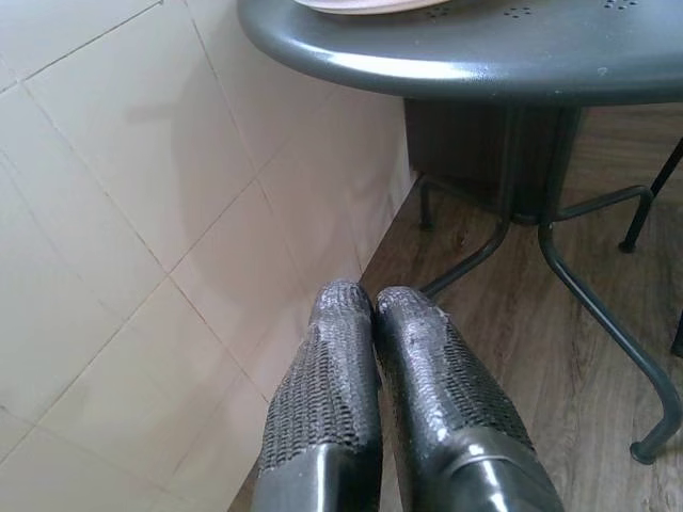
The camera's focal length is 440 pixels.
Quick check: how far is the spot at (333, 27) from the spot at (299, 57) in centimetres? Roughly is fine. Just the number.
3
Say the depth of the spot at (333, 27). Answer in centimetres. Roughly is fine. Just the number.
29
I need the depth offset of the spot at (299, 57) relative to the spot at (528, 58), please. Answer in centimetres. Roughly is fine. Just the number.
9
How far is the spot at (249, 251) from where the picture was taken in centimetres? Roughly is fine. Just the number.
61
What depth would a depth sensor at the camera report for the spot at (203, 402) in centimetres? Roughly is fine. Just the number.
61
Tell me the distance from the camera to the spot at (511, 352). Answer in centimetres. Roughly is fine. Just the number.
80
